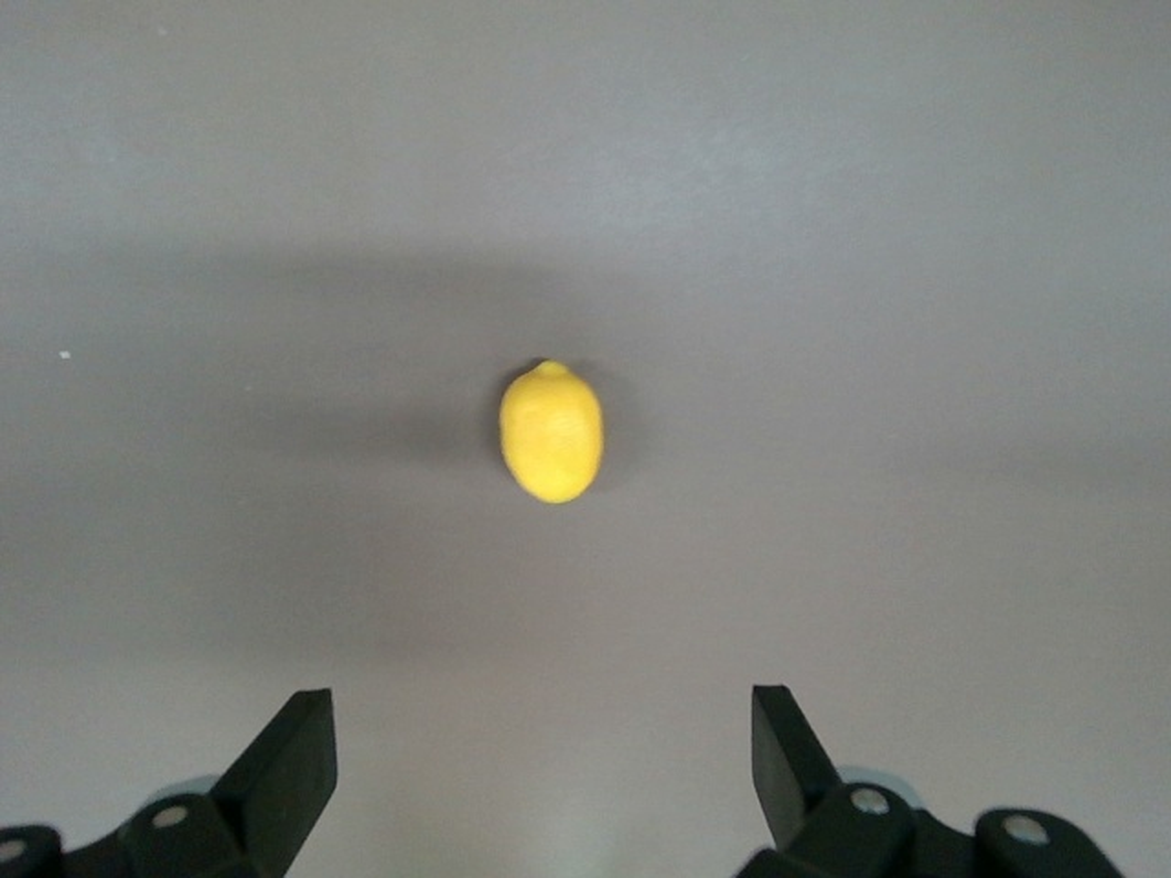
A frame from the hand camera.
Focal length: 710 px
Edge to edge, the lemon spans six centimetres.
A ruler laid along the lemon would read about nine centimetres.
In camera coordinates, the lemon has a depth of forty-three centimetres.
